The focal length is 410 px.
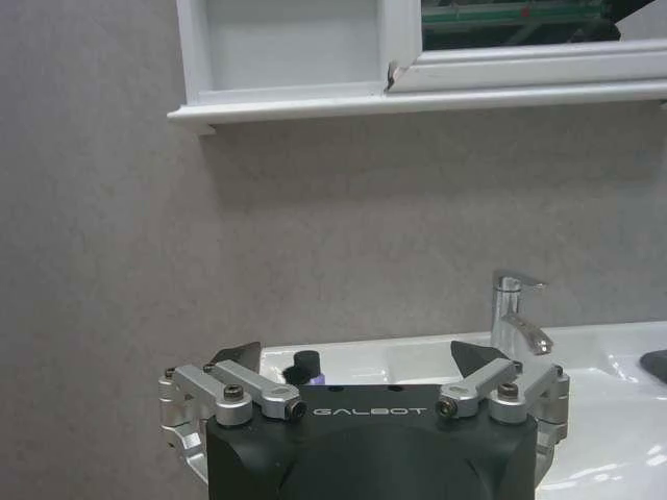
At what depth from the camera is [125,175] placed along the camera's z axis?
0.667 meters

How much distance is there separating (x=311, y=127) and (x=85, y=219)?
1.317 ft

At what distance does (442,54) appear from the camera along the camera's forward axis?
0.547 meters

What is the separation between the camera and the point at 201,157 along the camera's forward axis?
0.663 m

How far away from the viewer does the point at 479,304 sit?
711 mm

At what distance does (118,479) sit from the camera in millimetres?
747

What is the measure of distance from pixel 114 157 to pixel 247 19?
308mm

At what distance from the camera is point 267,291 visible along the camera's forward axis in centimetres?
69.7

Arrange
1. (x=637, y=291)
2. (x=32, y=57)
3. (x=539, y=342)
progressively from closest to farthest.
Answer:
(x=539, y=342) → (x=32, y=57) → (x=637, y=291)

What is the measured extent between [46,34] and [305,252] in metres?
0.529

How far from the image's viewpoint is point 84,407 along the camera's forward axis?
724 millimetres

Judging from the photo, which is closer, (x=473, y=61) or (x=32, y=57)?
(x=473, y=61)

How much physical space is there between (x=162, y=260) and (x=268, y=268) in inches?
7.02

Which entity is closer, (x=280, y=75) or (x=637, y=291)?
(x=280, y=75)

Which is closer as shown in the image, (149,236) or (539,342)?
(539,342)

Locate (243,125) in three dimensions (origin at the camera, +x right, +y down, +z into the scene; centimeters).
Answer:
(-14.6, -20.8, 65.7)

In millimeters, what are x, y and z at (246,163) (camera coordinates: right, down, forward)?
(-143, -150, 665)

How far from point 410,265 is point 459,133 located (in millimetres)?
229

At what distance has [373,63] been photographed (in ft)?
2.146

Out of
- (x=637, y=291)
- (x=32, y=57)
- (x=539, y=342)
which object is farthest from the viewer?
(x=637, y=291)

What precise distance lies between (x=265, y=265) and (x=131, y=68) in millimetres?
379

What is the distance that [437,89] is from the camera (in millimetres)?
553

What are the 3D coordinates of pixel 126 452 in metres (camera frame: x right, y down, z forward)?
(-0.377, 0.357, 0.739)
